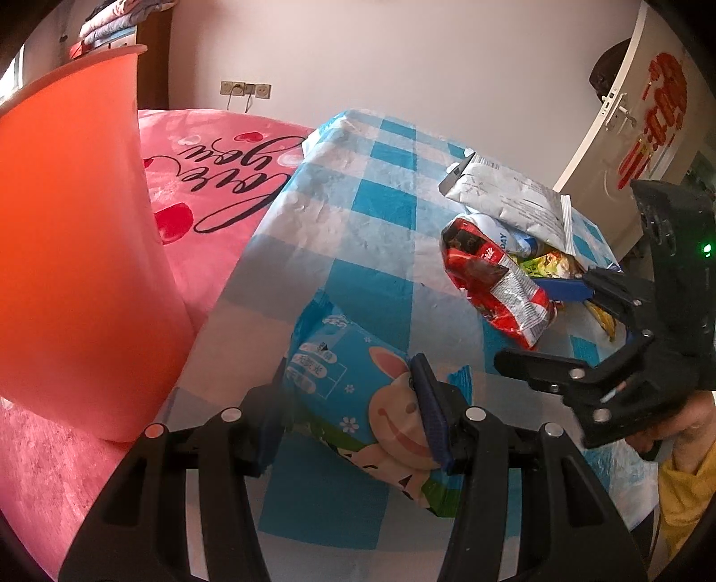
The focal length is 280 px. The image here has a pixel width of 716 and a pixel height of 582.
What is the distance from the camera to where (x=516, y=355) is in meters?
0.124

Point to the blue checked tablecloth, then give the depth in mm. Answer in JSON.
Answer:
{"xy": [368, 189], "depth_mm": 241}

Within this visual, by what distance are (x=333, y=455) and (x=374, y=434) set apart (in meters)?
0.038

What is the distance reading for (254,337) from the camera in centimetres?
13.8

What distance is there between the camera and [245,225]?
12.75 inches

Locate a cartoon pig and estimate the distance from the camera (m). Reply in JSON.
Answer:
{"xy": [399, 421], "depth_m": 0.092}

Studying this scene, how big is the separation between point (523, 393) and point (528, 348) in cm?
3.4

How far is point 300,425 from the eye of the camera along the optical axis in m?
0.107

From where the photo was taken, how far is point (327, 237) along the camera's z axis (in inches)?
7.57

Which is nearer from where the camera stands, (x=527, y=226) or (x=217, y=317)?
(x=217, y=317)

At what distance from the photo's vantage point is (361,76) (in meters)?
1.058

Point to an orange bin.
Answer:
(76,251)

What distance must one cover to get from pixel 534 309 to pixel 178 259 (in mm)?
353

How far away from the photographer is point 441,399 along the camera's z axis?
0.280 ft

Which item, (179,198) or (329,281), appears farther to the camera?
(179,198)

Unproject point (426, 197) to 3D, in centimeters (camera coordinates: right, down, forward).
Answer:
(7.4, -9.6, 26.0)

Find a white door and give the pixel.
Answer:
(626, 126)

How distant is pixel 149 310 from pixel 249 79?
5.328 feet

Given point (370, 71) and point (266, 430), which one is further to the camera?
point (370, 71)

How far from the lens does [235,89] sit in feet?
3.842

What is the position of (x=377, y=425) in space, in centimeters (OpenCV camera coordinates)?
(0.9, 4.9, 9.2)
